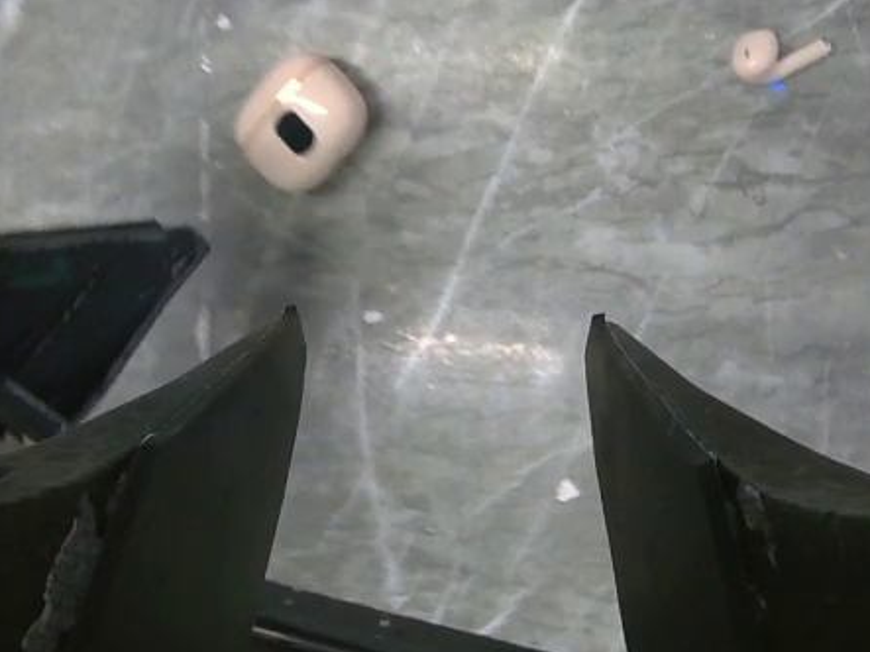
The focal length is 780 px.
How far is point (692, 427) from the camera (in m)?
0.09
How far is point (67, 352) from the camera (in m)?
0.24
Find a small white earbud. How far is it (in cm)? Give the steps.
Position in the image: (757, 50)
Edge pixels: (733, 56), (827, 56)
Apparent size = 827 - 733 = 94 px
Physical size ≈ 3.2 cm
Distance = focal length × physical size / apparent size = 780 × 3.2 / 94 = 26.6 cm
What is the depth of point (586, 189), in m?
0.29
